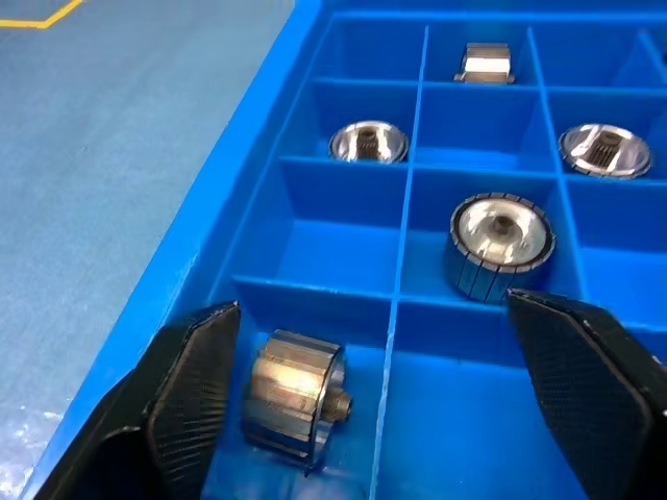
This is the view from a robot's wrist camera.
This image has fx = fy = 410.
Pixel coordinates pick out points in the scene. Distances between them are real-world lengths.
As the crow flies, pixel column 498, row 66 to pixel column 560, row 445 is 7 inches.
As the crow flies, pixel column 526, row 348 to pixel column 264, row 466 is 3 inches.
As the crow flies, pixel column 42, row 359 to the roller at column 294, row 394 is 4 inches.
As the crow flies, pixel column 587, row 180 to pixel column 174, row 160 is 8 inches.
